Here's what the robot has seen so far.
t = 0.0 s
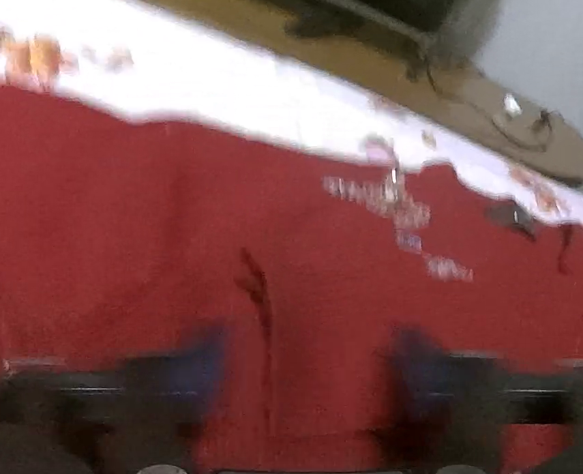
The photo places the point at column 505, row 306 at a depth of 238 millimeters.
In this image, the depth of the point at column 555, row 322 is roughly 243 millimeters.
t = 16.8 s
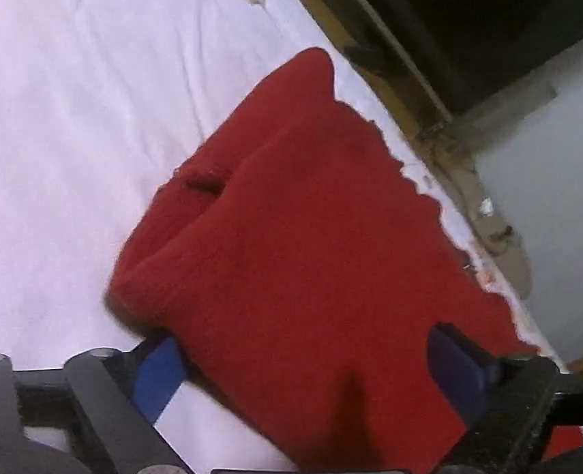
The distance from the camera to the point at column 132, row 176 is 135 millimeters.
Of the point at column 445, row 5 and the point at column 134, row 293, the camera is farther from the point at column 445, row 5.
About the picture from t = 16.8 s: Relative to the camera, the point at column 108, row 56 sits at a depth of 149 millimeters.
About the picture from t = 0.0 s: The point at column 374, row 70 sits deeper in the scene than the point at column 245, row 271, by 548 millimeters.
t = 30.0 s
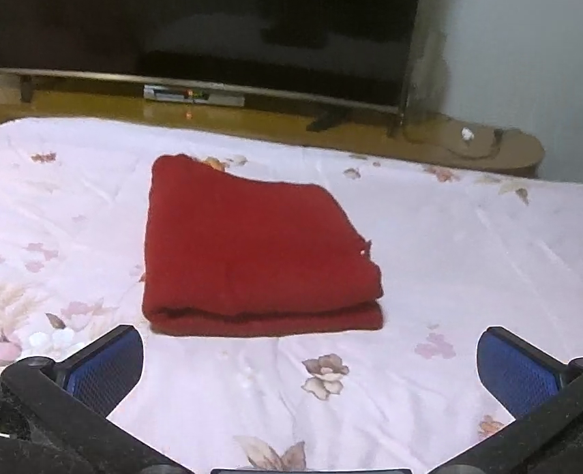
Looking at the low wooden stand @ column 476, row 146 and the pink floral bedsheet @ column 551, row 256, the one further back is the low wooden stand.
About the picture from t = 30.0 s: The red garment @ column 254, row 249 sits 515 millimeters from the camera.
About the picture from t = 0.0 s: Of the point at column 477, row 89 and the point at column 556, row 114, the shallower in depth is the point at column 477, row 89.
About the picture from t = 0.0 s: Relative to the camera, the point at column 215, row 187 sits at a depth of 211 millimeters.
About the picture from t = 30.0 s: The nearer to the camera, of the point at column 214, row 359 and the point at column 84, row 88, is the point at column 214, row 359.
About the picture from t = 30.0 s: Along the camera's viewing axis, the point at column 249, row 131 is 1195 millimeters out.
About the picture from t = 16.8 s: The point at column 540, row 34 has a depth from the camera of 758 millimeters.
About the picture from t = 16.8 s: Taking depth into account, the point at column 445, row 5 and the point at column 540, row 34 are 174 millimeters apart.
